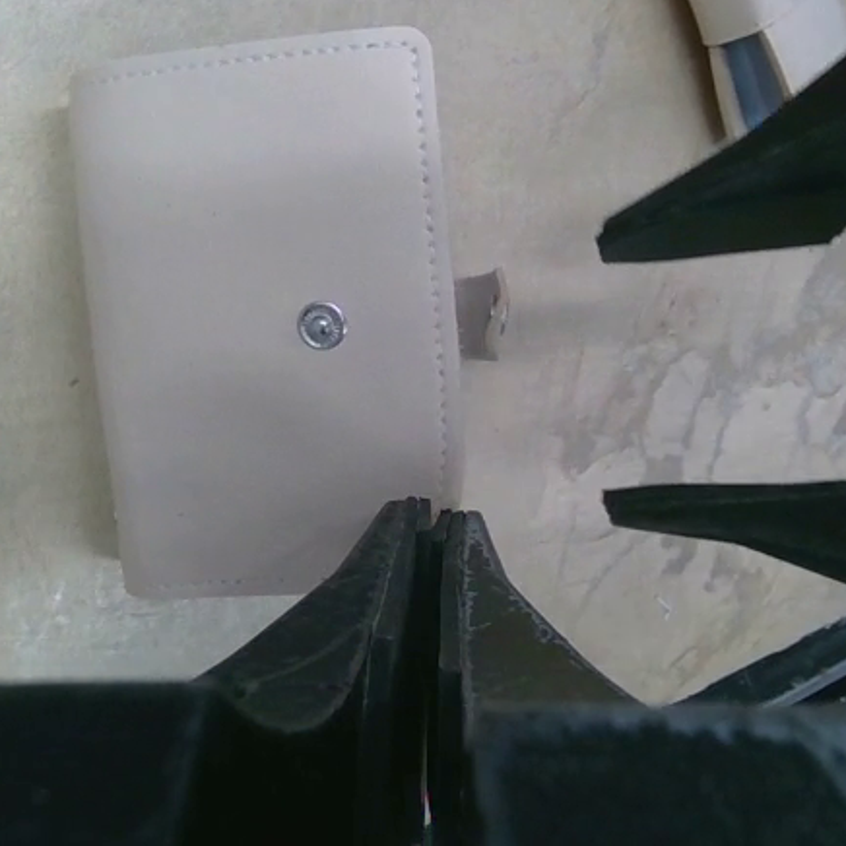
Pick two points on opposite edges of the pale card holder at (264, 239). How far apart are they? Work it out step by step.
Real size ≈ 7.1 cm
Edges: (92, 334), (453, 299)
Size in pixels = √((453 - 92)² + (334 - 299)²) = 363 px
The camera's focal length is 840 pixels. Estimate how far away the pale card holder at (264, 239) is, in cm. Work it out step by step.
Depth = focal length · real size / size in pixels = 840 · 7.1 / 363 = 16.4 cm
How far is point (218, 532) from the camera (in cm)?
16.4
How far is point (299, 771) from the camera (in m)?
0.043
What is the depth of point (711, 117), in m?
0.302
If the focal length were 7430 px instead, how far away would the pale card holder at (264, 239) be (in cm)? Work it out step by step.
Depth = focal length · real size / size in pixels = 7430 · 7.1 / 363 = 145.3 cm
